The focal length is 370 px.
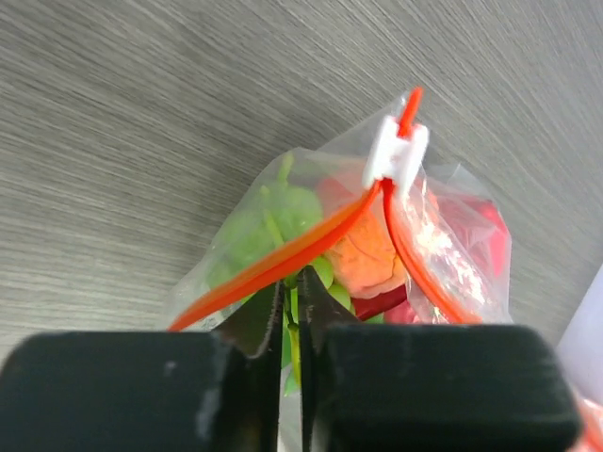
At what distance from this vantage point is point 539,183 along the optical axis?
15.80 inches

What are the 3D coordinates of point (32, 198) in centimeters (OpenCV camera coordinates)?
(-12.3, -1.4, 16.6)

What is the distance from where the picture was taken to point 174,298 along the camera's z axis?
0.215 m

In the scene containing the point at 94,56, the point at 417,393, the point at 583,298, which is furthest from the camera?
the point at 583,298

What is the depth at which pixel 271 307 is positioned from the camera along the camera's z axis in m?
0.100

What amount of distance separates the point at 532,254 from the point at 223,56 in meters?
0.428

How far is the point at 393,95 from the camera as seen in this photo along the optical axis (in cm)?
25.7

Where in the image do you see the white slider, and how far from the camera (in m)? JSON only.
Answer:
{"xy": [396, 151], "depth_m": 0.128}

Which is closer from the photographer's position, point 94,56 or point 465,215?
point 94,56

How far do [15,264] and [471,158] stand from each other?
331mm

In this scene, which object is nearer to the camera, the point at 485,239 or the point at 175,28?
the point at 175,28

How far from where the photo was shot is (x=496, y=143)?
33.6 cm

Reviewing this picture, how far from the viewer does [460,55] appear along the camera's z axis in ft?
0.914

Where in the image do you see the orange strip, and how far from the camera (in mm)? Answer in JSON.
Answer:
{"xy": [273, 266], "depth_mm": 137}

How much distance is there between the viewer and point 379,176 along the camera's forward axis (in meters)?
0.131

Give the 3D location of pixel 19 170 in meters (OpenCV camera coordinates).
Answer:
(-0.124, -0.025, 0.161)

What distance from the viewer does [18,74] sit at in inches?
5.93

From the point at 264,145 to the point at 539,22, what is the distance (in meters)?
0.279

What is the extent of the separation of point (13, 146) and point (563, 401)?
7.86 inches
